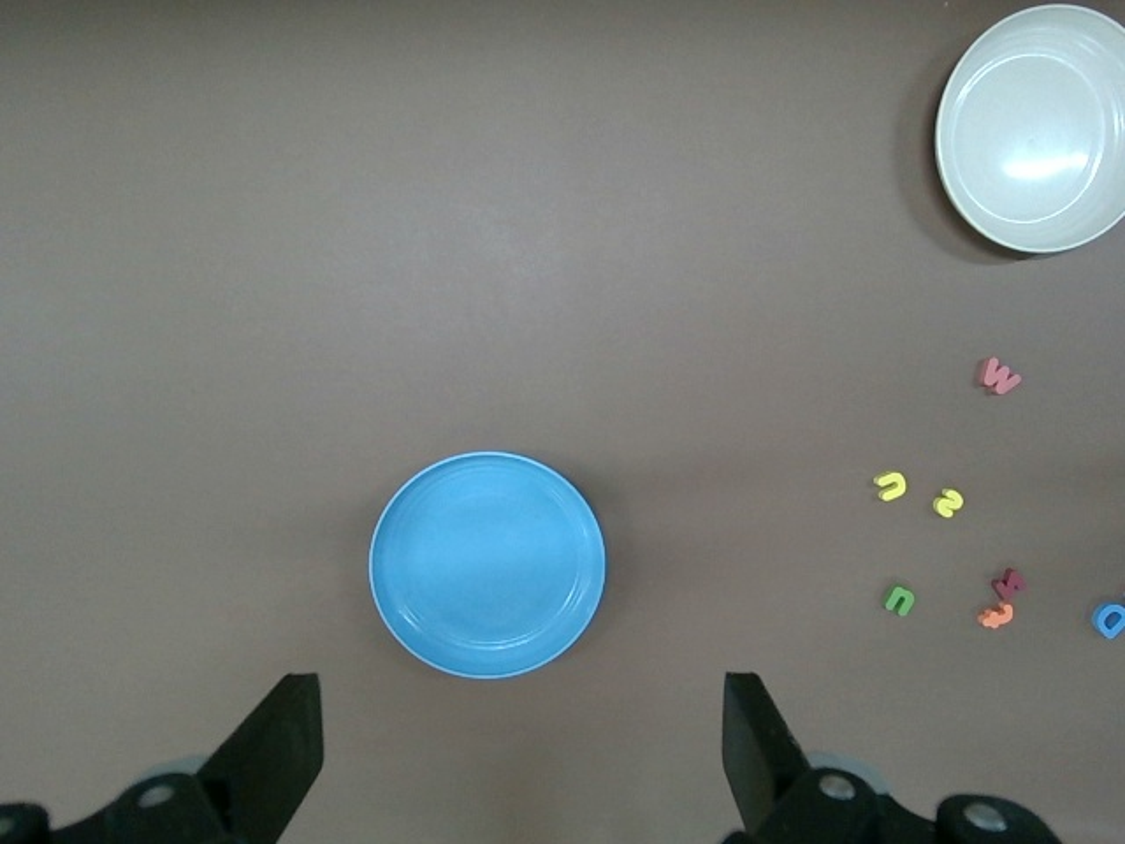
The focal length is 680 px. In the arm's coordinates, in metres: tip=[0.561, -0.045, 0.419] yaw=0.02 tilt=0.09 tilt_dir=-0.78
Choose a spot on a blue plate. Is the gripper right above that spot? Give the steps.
Blue plate: pixel (487, 563)
Going straight down, the gripper lands at: (526, 428)
Error right in the picture ≈ -0.037 m
Error up in the picture ≈ -0.116 m
Picture right, in the arm's axes = (cos(yaw), sin(yaw)) = (cos(0.02), sin(0.02)) = (1.000, 0.020)
Picture up, in the arm's axes = (-sin(yaw), cos(yaw)) = (-0.020, 1.000)
Move = error right × picture right + error up × picture up = -0.037 × (1.000, 0.020) + (-0.116) × (-0.020, 1.000) = (-0.035, -0.117) m
New position = tip + move = (0.561, -0.045) + (-0.035, -0.117) = (0.526, -0.162) m
Length of the move = √((-0.035)² + (-0.117)²) = 0.122 m
Lined up (within 0.02 m)? 0.122 ≥ 0.02, so no
